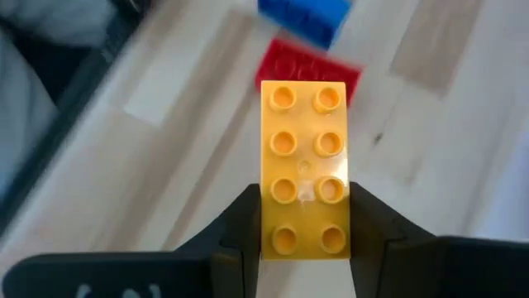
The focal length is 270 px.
length estimate for the small yellow-orange studded plastic brick ... 64 mm
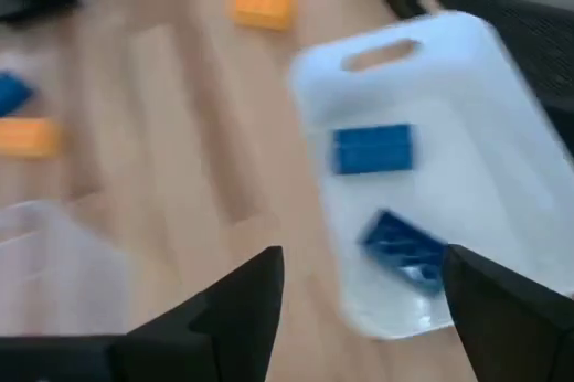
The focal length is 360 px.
length estimate for the blue block at column 374, row 148 ... 58 mm
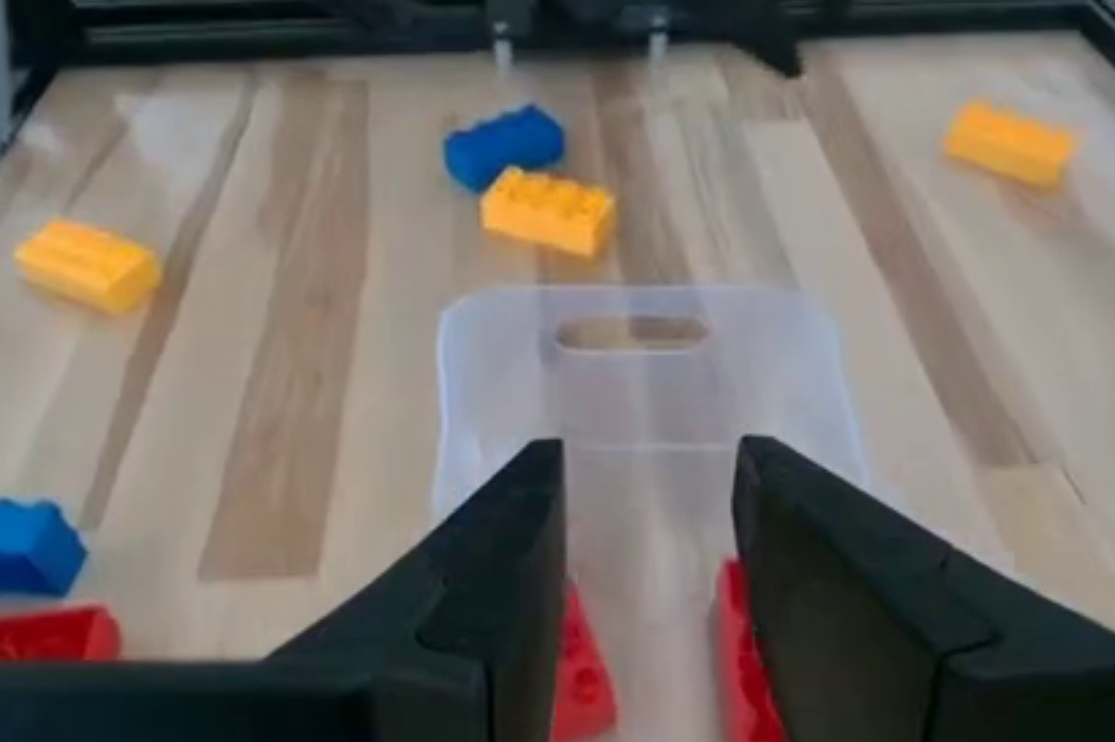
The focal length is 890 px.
length estimate for the yellow-orange block at column 80, row 257 ... 67 mm
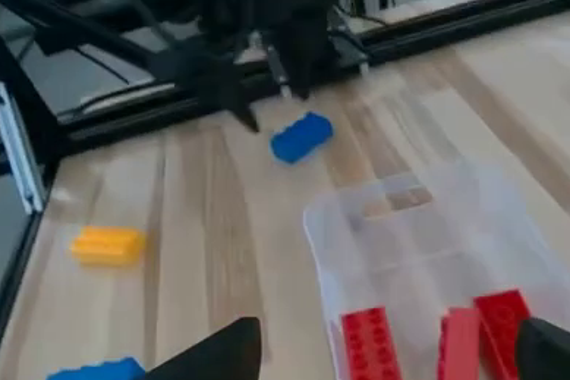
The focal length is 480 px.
length estimate for the yellow block at column 106, row 245 ... 69 mm
